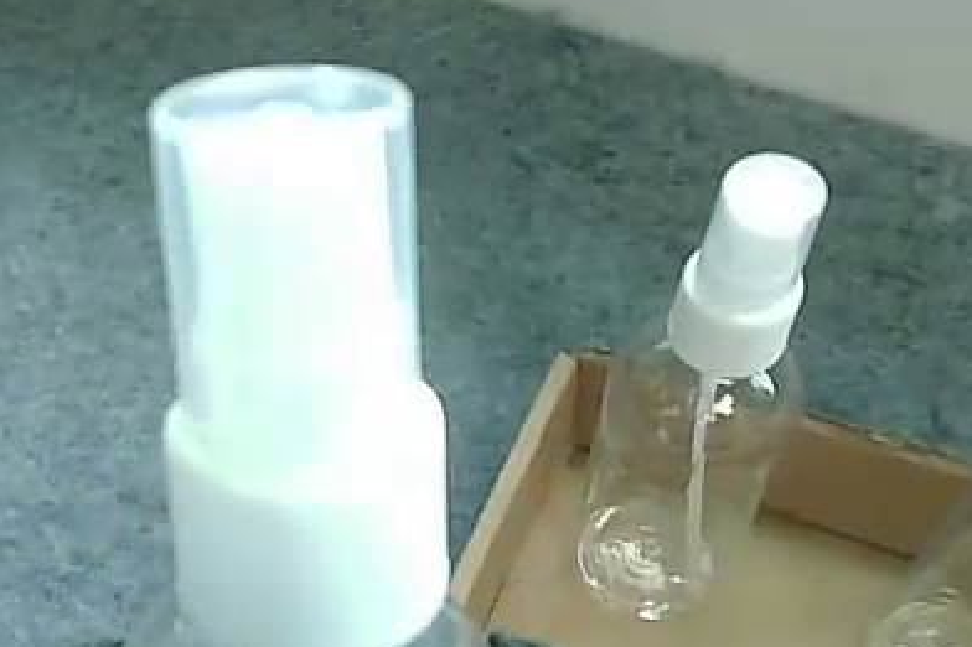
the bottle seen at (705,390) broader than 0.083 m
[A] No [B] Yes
[A] No

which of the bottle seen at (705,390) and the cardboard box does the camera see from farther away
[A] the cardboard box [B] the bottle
[A] the cardboard box

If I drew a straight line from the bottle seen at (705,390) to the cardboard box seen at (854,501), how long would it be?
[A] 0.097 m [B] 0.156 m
[A] 0.097 m

